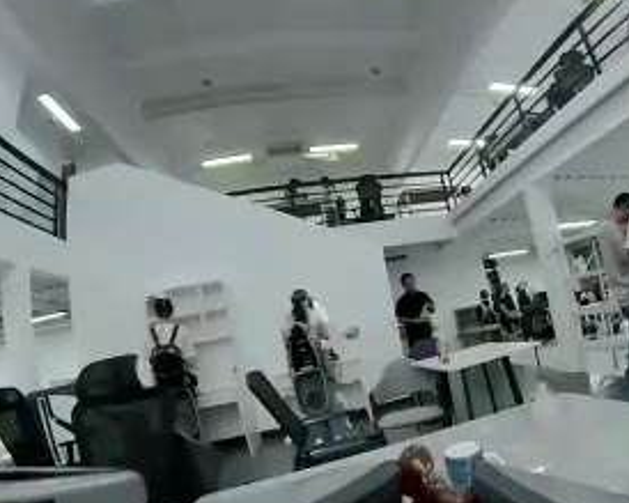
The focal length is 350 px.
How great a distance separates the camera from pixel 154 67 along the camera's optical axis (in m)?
5.973

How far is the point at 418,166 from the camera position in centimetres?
869.2

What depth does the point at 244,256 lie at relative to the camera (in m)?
4.049

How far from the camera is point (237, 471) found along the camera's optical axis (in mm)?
2812

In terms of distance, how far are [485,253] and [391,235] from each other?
2180 millimetres

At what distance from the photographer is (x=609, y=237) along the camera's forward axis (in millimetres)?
1920

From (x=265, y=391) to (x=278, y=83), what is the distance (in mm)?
6405

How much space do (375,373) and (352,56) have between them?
5400mm

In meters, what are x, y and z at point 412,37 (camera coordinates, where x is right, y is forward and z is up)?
(1.447, 5.555, 3.775)

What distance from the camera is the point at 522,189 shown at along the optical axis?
3499 mm

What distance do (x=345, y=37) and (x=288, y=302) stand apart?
456.3 cm

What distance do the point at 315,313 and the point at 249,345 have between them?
1002mm

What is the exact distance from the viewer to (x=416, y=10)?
4.997 m

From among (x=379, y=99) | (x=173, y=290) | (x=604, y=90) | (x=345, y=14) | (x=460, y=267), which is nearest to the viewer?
(x=604, y=90)

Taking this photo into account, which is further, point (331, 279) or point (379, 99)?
point (379, 99)

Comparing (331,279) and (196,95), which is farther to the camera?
(196,95)

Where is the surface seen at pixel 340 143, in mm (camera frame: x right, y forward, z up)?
(554, 8453, 2600)

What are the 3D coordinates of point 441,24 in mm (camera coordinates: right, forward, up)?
(1745, 4885, 3697)

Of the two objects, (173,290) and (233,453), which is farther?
(173,290)

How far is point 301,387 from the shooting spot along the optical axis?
118.96 inches

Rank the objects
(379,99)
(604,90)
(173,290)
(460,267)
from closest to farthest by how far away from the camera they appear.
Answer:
(604,90) → (173,290) → (460,267) → (379,99)

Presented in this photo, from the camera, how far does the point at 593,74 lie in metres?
2.597

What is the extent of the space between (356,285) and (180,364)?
6.624ft
